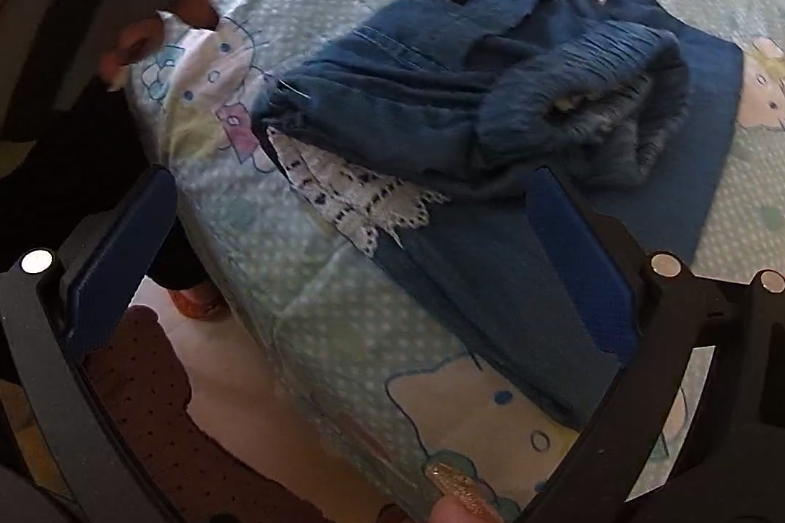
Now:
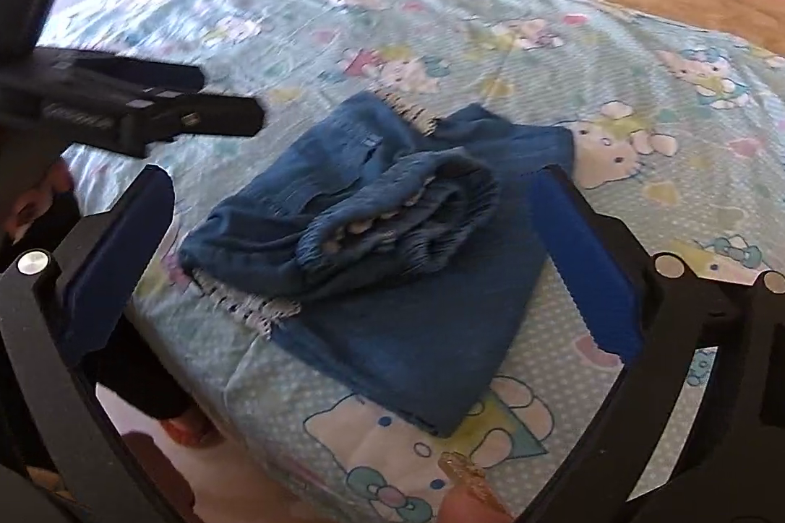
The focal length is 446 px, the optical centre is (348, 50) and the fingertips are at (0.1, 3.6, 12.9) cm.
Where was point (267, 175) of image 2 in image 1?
[392, 12]
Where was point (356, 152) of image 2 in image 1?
[527, 0]
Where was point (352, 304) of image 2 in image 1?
[501, 219]
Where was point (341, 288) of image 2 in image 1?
[507, 189]
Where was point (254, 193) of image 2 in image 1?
[380, 31]
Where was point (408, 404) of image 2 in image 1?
[545, 376]
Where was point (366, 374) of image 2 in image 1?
[501, 325]
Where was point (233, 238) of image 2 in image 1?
[373, 78]
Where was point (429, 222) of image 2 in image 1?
[628, 117]
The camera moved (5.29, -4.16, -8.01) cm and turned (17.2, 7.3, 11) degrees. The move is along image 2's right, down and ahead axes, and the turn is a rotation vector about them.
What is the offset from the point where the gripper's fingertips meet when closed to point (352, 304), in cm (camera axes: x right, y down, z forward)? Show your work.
Same point in image 1: (501, 219)
Lens distortion: too large to triangulate
Estimated depth ~ 22.2 cm
Right of the camera ~ 0.2 cm
Down from the camera ~ 14.4 cm
Offset = (right, down, depth) - fingertips = (0.2, 14.4, 22.2) - (0.1, 3.6, 12.9) = (0.1, 10.8, 9.3) cm
Is that point where the fingertips would close? no
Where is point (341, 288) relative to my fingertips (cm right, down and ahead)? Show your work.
Same point in image 1: (507, 189)
Lens distortion: significant, but it mostly cancels in the depth
With the camera's turn undone = (507, 189) rotated by (-17.2, -7.3, -11) degrees = (502, 312)
Disparity in x = 502 - 341 = 161 px
Pixels from centre = 502 - 348 = 154 px
Depth = (focal length * move right - pixels from centre * move ahead) / disparity = (446 * 5.29 - 154 * (-8.01)) / 161 = (2359.34 - (-1233.54)) / 161 = 3592.88 / 161 = 22.3 cm
Right of the camera ~ -0.4 cm
Down from the camera ~ 13.3 cm
Offset = (right, down, depth) - fingertips = (-0.4, 13.3, 22.3) - (0.1, 3.6, 12.9) = (-0.5, 9.7, 9.4) cm
Is that point where the fingertips would close? no
